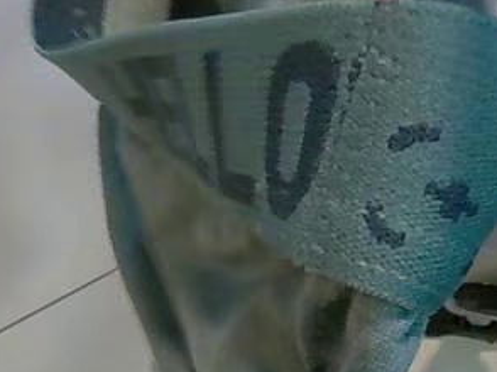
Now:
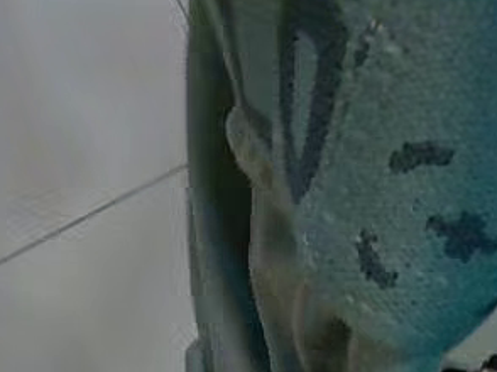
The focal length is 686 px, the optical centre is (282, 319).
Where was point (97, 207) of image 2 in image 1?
[71, 291]
